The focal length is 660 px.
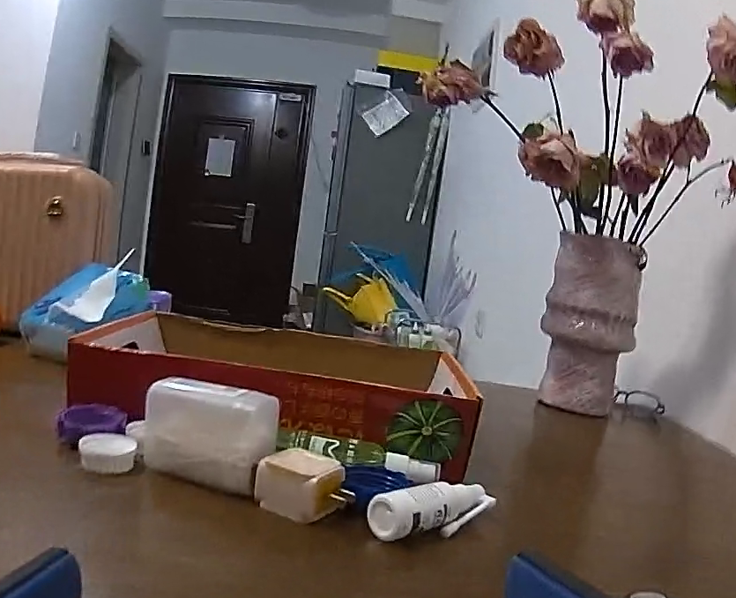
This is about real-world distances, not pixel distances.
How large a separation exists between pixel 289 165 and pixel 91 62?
1.986 meters

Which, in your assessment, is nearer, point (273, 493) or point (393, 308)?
point (273, 493)

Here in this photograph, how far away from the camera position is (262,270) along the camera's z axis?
16.736 ft

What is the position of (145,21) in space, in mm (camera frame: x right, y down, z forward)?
(-1515, -2046, 4232)

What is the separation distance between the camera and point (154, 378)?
48.5 cm

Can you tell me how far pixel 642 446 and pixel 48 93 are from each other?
10.069 feet

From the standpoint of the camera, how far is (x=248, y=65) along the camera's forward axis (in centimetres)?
495.0

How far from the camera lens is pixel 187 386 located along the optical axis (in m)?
0.420

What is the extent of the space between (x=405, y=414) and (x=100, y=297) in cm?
39.8

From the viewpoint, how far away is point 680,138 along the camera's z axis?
73.7cm

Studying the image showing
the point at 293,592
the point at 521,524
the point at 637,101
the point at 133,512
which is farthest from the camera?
the point at 637,101

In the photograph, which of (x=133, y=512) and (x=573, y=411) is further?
(x=573, y=411)

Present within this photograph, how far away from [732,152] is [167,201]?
15.333 feet

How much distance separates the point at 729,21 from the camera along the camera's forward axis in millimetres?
643

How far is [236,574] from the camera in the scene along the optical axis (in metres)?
0.307

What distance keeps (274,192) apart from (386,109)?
74.20 inches

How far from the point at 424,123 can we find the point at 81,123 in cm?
188.4

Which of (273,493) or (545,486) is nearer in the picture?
(273,493)

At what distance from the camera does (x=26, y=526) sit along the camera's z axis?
31.1 centimetres

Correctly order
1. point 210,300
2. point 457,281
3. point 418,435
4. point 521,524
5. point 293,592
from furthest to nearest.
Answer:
point 210,300, point 457,281, point 418,435, point 521,524, point 293,592

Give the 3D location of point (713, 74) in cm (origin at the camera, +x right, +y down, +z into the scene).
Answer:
(41.8, -28.3, 68.2)

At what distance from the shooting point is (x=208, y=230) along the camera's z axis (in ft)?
16.530

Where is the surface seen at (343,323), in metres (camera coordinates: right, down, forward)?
(-0.129, 0.126, 3.427)
